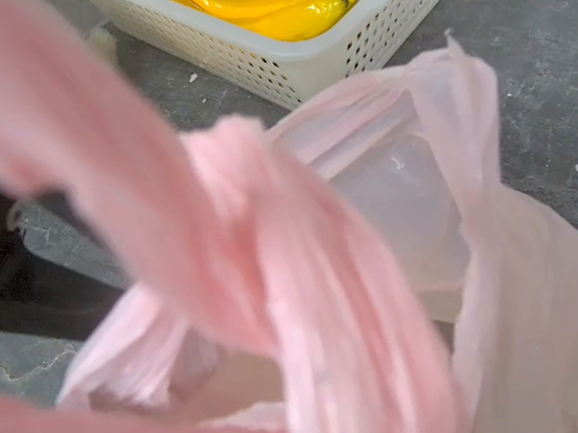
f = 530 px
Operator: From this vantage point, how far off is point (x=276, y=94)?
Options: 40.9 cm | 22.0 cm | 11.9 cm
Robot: 40.9 cm
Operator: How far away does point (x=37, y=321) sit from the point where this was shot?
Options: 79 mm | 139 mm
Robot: 139 mm
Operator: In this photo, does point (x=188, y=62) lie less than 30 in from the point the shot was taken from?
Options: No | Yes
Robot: Yes
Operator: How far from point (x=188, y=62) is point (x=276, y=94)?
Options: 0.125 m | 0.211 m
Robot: 0.125 m
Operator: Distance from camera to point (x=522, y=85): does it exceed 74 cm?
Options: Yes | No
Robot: No
